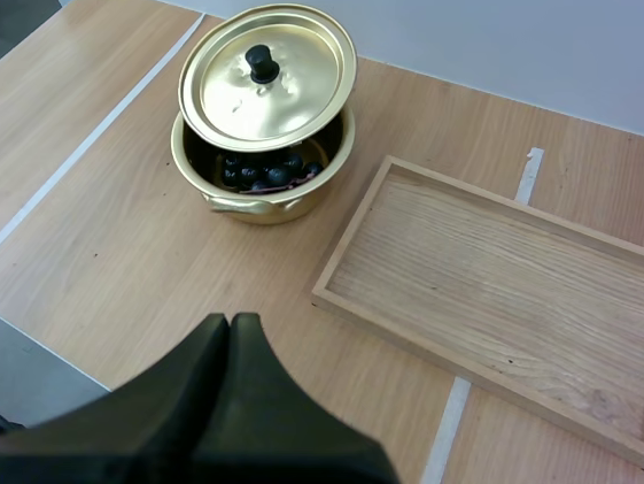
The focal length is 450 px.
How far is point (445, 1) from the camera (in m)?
0.438
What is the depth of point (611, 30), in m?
0.387
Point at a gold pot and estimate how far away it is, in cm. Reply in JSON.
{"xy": [195, 156], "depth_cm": 41.5}
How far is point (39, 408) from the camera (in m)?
1.059
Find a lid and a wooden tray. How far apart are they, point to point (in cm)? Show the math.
Lid: pixel (270, 76), depth: about 38.3 cm
Wooden tray: pixel (520, 299), depth: about 36.1 cm
Difference in the image plane: about 27.7 cm
Depth difference = 38.3 - 36.1 = 2.2 cm
Distance = sqrt(difference in the image plane^2 + depth difference^2) = sqrt(27.7^2 + 2.2^2) = 27.8 cm
